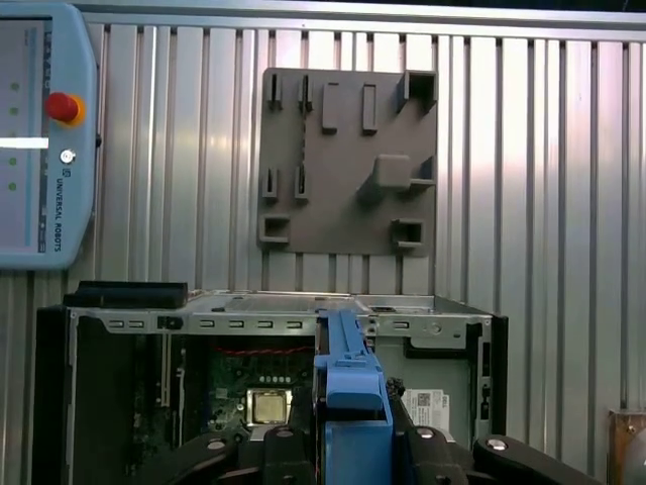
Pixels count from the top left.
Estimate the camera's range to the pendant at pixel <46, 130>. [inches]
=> About 17.0 in
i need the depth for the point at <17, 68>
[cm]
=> About 43.6 cm
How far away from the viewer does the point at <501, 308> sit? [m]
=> About 0.478 m
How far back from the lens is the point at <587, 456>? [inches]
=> About 18.8 in
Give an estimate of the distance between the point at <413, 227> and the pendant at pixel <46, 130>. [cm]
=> About 41.6 cm
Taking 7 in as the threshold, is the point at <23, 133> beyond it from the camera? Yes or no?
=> Yes
